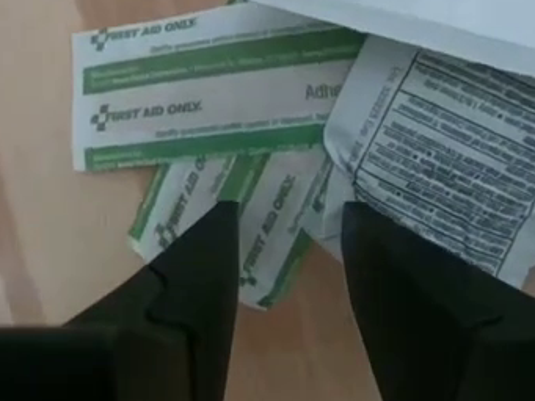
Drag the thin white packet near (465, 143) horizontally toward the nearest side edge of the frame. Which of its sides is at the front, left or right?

Right

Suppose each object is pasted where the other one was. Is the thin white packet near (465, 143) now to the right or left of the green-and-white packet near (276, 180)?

Left

